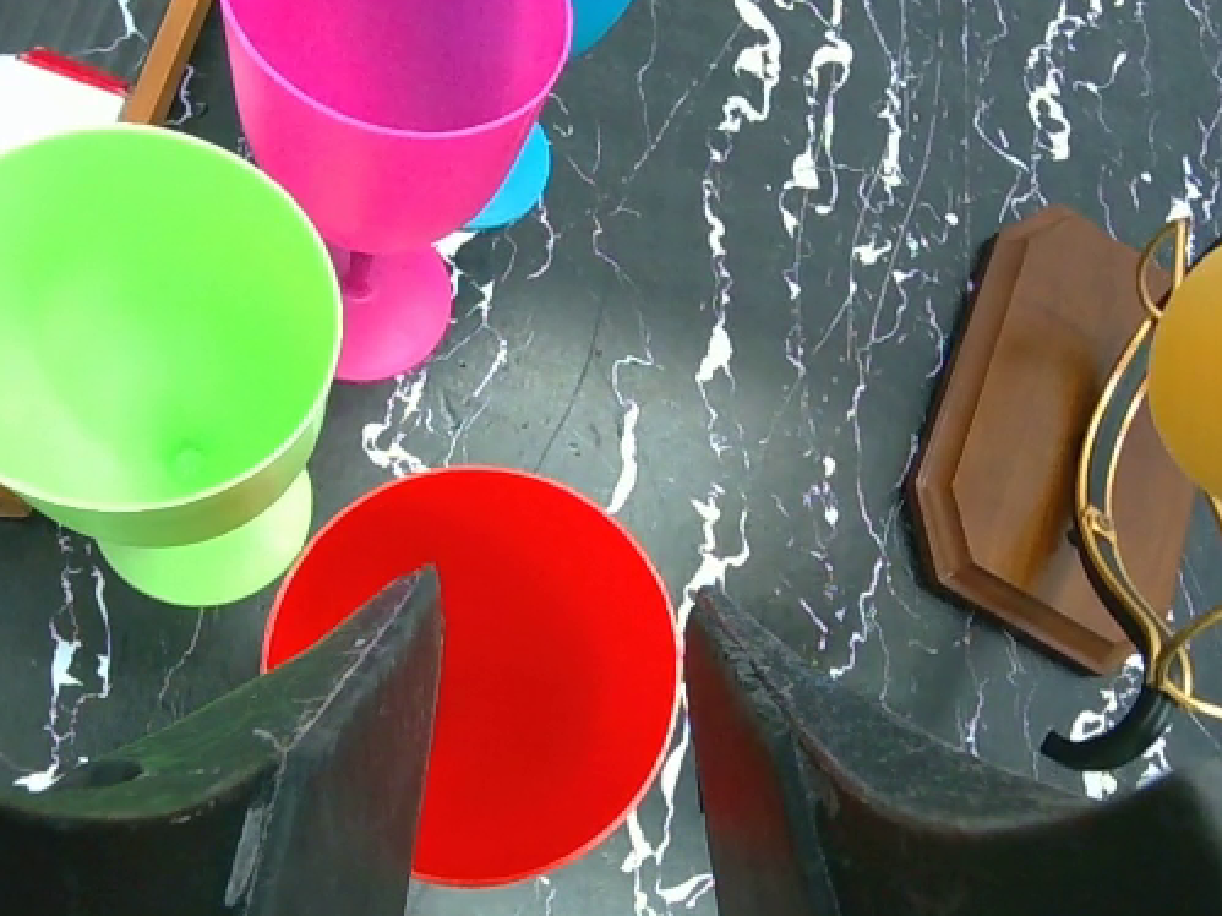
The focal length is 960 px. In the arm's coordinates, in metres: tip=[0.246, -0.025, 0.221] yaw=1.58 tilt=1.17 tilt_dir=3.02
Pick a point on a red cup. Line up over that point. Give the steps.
Red cup: at (557, 655)
Where the gripper would land: (401, 691)
Offset right in the picture: about 0.021 m
Offset up in the picture: about 0.001 m
Picture right, in the arm's axes = (cos(yaw), sin(yaw)) = (cos(1.58), sin(1.58)) = (-0.009, 1.000)
Picture up, in the arm's axes = (-sin(yaw), cos(yaw)) = (-1.000, -0.009)
Move = offset right * picture right + offset up * picture up = 0.021 * (-0.009, 1.000) + 0.001 * (-1.000, -0.009) = (-0.001, 0.021) m
New position = tip + move = (0.246, -0.025) + (-0.001, 0.021) = (0.245, -0.004) m
Length of the move = sqrt((-0.001)^2 + 0.021^2) = 0.021 m
Already lined up (within 0.02 m)? 0.021 >= 0.02, so no
